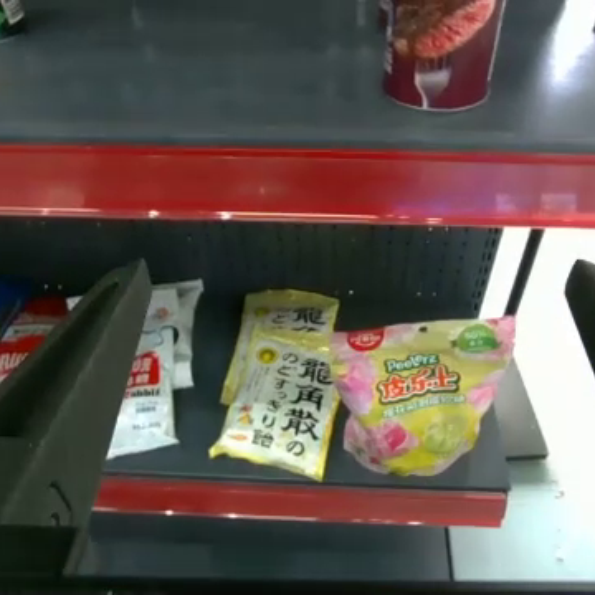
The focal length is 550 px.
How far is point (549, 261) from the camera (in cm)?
150.6
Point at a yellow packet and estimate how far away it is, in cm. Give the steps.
Pixel: (285, 407)
Opposite edges: (238, 390), (333, 411)
Size in pixels = sqrt((333 - 238)^2 + (411 - 390)^2) = 97 px
Real size ≈ 11.6 cm
Distance from the camera = focal length * real size / size in pixels = 550 * 11.6 / 97 = 65.8 cm
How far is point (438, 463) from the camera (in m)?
0.59
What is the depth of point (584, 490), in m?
1.07
